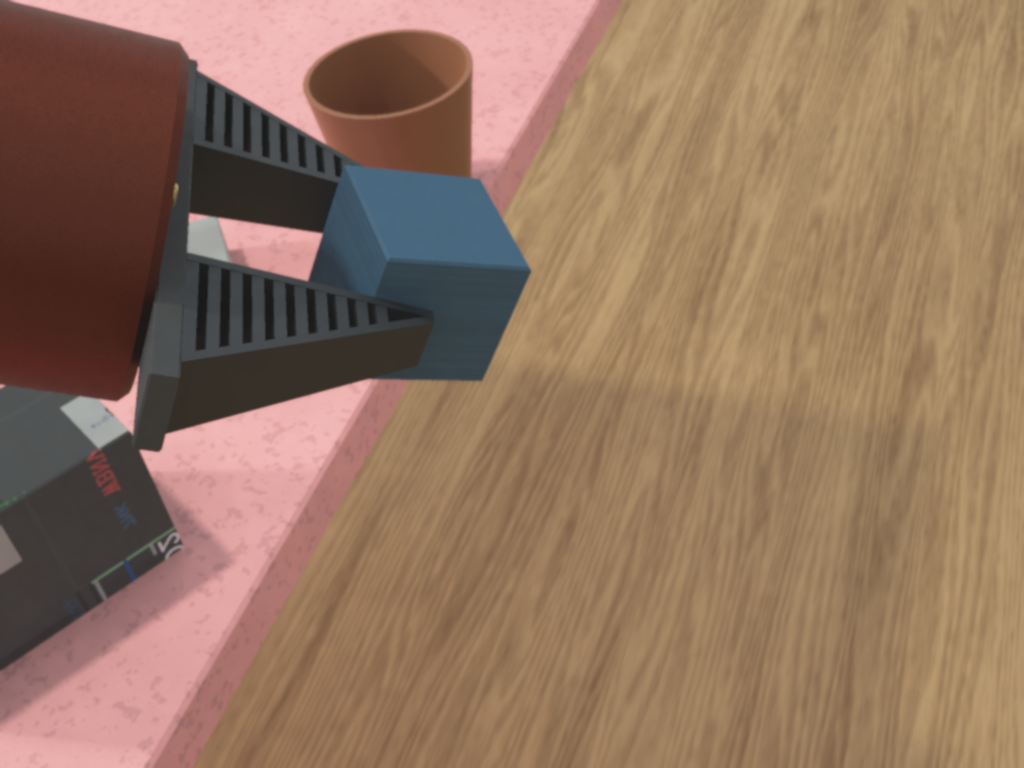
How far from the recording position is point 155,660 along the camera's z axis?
0.505 m

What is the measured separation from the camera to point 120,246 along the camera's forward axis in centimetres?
25.6

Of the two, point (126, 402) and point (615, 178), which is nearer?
point (126, 402)

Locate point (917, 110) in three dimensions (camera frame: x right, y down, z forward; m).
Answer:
(0.625, -0.421, 1.962)

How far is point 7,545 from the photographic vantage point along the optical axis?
1.582 feet

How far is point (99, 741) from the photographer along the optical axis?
1.578 feet

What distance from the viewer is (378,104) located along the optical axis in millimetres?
693

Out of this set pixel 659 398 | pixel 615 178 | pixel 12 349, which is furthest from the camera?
pixel 615 178

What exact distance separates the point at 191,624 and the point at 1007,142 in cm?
167.1

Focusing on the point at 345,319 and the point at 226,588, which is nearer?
the point at 345,319

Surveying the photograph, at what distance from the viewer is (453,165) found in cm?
65.3

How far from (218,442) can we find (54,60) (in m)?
0.348

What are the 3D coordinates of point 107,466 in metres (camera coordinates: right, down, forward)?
(-0.158, 0.032, 0.497)

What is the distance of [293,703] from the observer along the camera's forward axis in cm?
131.5

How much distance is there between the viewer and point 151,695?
19.42 inches

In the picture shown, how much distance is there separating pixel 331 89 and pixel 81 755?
0.357 metres

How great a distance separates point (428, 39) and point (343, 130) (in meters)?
0.082

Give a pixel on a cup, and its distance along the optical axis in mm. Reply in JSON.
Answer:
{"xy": [394, 87], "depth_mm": 690}
